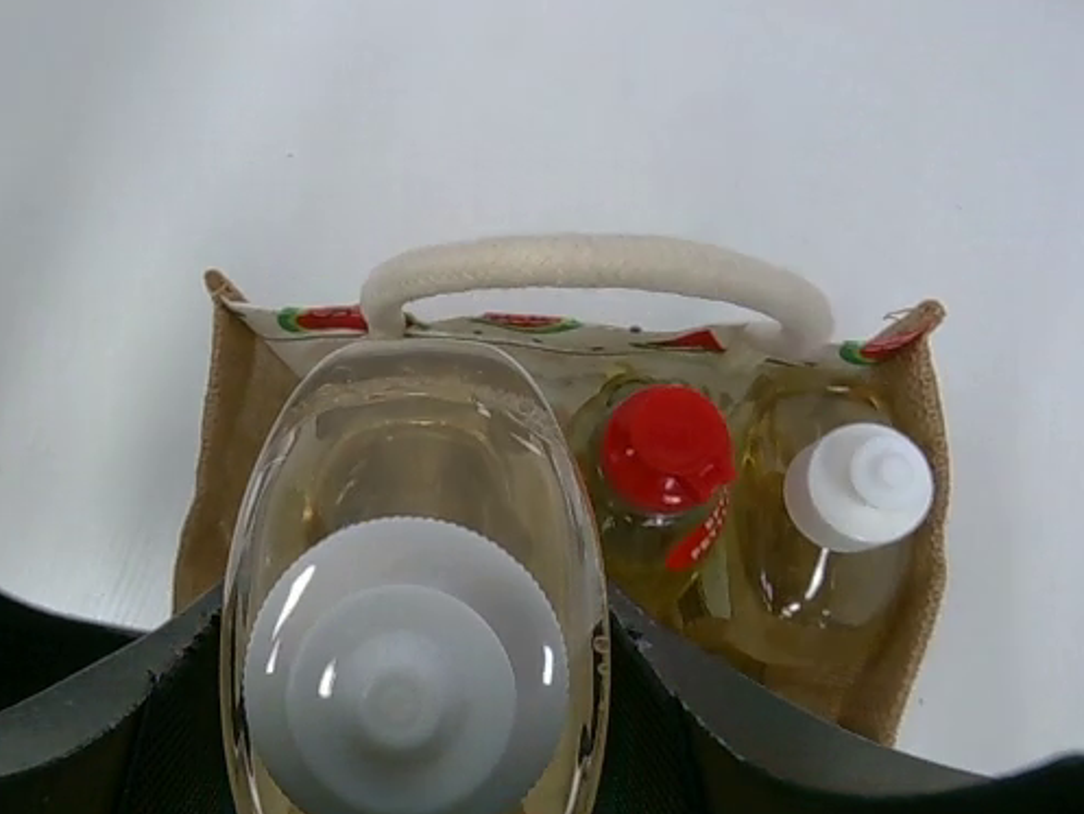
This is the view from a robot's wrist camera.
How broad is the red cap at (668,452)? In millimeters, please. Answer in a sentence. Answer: The red cap at (668,452) measures 31 millimeters across.
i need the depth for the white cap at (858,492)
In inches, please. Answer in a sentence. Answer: The estimated depth of the white cap at (858,492) from the camera is 8.0 inches.
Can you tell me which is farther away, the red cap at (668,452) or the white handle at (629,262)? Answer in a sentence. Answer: Checking the red cap at (668,452) against the white handle at (629,262), the farther from the camera turns out to be the red cap.
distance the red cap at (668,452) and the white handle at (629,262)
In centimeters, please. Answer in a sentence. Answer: From the red cap at (668,452) to the white handle at (629,262) it is 6.0 centimeters.
